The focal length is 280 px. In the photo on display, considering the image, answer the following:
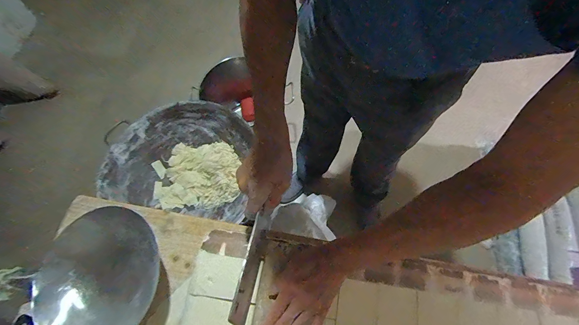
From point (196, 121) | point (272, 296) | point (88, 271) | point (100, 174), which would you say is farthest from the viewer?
point (196, 121)

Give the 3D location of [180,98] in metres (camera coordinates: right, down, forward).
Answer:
(-0.430, -0.254, 1.095)

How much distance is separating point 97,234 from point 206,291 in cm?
24.0

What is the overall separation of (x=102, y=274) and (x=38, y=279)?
0.109 metres

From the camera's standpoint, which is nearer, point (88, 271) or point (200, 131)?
point (88, 271)

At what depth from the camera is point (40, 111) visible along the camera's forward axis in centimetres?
74.7

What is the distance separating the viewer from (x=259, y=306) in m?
0.462

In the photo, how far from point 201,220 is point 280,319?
0.826ft

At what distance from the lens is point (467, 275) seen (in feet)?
1.752

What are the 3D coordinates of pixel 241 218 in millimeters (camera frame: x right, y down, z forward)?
(-138, 161, 802)

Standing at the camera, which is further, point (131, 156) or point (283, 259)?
point (131, 156)

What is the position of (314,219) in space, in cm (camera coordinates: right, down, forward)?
(7.6, 17.3, 84.2)

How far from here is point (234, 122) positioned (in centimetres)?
99.4

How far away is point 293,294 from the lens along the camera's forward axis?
0.450m

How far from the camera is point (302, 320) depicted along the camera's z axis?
443 mm

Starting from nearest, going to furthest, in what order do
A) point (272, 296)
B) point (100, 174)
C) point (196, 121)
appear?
point (272, 296) → point (100, 174) → point (196, 121)

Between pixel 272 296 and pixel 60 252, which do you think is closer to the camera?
pixel 272 296

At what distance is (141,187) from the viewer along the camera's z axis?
94.6 centimetres

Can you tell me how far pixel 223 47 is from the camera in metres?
1.089

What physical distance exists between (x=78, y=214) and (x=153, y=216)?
0.501 feet

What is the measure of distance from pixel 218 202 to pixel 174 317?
0.469 m

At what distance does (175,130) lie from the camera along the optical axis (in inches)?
39.20

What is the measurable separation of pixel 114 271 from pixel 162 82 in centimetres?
67.6
